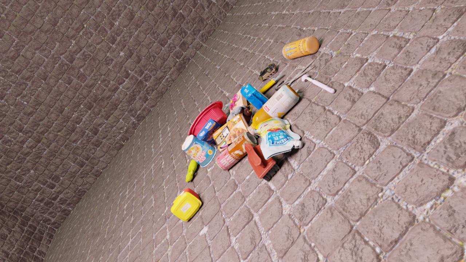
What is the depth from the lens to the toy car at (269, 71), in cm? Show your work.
Opposite edges: (259, 80), (276, 65)
True size parallel to the image plane ~ 9.0 cm
Size in pixels = sqrt((276 - 259)**2 + (80 - 65)**2) = 23 px
Focal length ~ 330 px
Distance from the camera = focal length * true size / size in pixels = 330 * 9.0 / 23 = 129.1 cm
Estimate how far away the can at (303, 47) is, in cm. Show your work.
Opposite edges: (282, 52), (319, 43)
True size parallel to the image plane ~ 13.6 cm
Size in pixels = sqrt((319 - 282)**2 + (52 - 43)**2) = 38 px
Distance from the camera = focal length * true size / size in pixels = 330 * 13.6 / 38 = 118.1 cm
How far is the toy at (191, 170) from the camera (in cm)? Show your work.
Opposite edges: (195, 161), (186, 182)
True size parallel to the image plane ~ 9.2 cm
Size in pixels = sqrt((195 - 186)**2 + (182 - 161)**2) = 23 px
Distance from the camera = focal length * true size / size in pixels = 330 * 9.2 / 23 = 132.0 cm
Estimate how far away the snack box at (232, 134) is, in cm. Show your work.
Opposite edges: (216, 143), (245, 120)
True size parallel to the image plane ~ 13.4 cm
Size in pixels = sqrt((245 - 216)**2 + (143 - 120)**2) = 37 px
Distance from the camera = focal length * true size / size in pixels = 330 * 13.4 / 37 = 119.5 cm
